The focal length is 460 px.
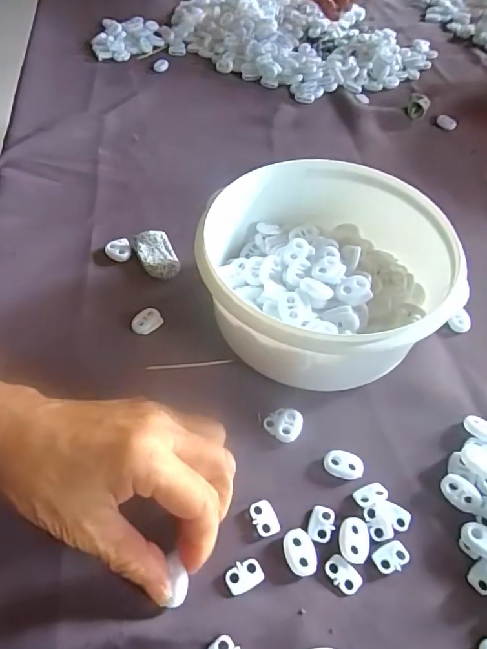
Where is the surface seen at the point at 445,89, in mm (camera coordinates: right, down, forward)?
(240, -280, 549)

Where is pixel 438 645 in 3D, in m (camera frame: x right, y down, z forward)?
(0.095, 0.156, 0.225)

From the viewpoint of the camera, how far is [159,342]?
32.8 cm

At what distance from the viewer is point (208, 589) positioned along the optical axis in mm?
236

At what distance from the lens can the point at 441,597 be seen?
0.777ft

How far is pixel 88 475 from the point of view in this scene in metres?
0.205

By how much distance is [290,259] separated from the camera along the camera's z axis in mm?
312

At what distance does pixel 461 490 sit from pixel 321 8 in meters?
0.612

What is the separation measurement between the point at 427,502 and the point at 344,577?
0.216 ft

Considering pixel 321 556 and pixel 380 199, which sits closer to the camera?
pixel 321 556

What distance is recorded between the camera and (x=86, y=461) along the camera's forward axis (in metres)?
0.204

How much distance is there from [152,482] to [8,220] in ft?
0.950

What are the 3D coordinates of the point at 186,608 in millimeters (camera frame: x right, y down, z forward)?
(-28, 141, 229)

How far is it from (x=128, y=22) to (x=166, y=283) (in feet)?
1.458

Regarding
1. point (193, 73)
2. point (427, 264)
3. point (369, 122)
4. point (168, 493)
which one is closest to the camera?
point (168, 493)

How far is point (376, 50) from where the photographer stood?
0.564 meters

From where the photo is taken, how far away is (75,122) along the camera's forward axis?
490mm

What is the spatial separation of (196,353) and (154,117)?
310mm

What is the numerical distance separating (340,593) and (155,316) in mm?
208

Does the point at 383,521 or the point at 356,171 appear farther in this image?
the point at 356,171

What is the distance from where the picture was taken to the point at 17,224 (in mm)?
389

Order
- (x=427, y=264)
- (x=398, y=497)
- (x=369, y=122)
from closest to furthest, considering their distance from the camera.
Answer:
(x=398, y=497) → (x=427, y=264) → (x=369, y=122)
